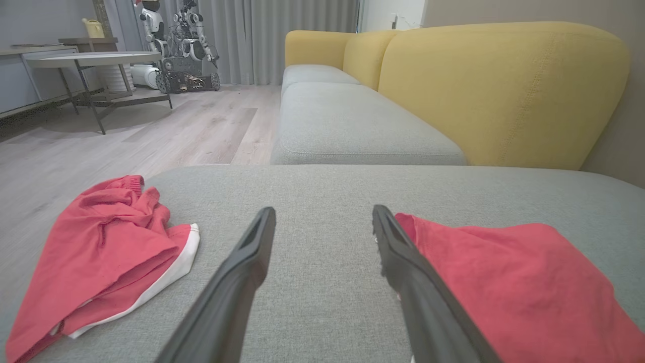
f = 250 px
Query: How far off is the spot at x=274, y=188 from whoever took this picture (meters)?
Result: Roughly 0.39 m.
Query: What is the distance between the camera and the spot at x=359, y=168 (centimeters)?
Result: Roughly 49 cm.
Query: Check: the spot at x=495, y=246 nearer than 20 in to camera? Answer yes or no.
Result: Yes.
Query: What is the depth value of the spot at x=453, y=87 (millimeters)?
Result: Roughly 823 mm.
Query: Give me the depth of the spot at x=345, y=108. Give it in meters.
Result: Roughly 0.92 m.
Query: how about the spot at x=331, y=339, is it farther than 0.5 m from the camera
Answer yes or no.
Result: No.
